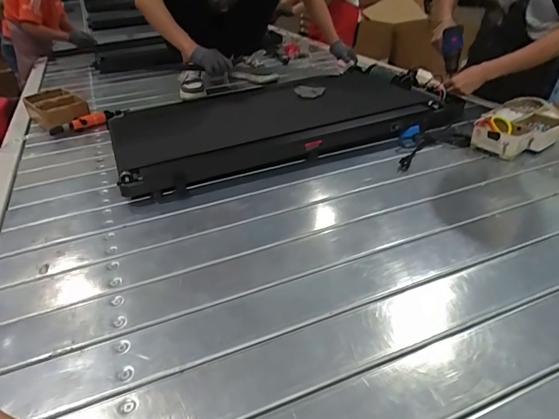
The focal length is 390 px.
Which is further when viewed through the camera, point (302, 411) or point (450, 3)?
point (450, 3)

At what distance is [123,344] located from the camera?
581 millimetres

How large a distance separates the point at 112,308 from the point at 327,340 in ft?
1.183

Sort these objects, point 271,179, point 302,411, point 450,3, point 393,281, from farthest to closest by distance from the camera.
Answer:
point 450,3, point 271,179, point 393,281, point 302,411

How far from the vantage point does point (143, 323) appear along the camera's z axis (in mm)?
619

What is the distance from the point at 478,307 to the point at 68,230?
0.826 metres

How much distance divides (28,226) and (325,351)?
731 millimetres

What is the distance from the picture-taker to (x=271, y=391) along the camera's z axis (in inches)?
20.39

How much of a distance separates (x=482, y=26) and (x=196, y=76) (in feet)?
3.540

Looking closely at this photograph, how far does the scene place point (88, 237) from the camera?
0.819 metres

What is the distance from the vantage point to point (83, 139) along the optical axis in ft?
4.200

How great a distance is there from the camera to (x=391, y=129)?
3.908 feet

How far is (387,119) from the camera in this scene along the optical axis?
47.16 inches

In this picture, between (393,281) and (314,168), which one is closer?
(393,281)

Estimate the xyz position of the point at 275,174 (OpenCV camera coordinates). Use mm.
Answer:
(-12, -94, 1043)

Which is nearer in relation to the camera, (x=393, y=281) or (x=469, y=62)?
(x=393, y=281)

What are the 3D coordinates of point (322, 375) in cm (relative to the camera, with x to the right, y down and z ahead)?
(5.8, 23.0, 54.1)

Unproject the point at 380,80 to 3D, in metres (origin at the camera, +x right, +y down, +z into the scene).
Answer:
(0.383, -0.496, 1.519)

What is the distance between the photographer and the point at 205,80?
5.606 feet

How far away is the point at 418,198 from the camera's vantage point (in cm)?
93.9

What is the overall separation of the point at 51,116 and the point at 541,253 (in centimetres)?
150.4

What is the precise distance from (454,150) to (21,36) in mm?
2399

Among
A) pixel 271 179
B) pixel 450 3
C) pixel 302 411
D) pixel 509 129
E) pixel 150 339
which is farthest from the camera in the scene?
pixel 450 3
